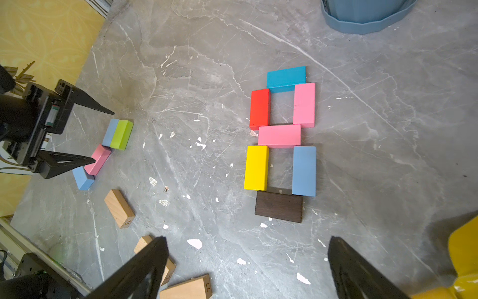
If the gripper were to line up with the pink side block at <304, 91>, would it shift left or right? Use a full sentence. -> The lateral correction needed for the pink side block at <304, 91> is to the right.
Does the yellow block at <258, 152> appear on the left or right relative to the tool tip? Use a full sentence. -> To center on the yellow block at <258, 152>, the arm must translate right.
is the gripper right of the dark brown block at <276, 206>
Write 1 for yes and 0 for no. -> 0
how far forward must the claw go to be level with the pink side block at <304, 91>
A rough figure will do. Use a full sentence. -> The forward offset of the pink side block at <304, 91> from the gripper's fingertips along the approach axis is 19 centimetres.
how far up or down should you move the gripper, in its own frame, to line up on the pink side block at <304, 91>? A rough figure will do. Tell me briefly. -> The gripper should go 5 centimetres up.
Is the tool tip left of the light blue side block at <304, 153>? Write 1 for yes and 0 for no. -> 1
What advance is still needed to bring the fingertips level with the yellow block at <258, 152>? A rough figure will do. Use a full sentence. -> The along-axis distance from the fingertips to the yellow block at <258, 152> works out to 15 centimetres.
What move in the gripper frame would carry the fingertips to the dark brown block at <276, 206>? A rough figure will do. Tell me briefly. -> Shift 4 centimetres right, 7 centimetres down and 10 centimetres forward.
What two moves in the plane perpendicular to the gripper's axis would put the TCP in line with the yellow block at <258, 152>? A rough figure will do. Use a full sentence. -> It's 2 centimetres right and 2 centimetres down in the gripper's frame.
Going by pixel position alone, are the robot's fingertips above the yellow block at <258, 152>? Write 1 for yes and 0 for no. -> 0.
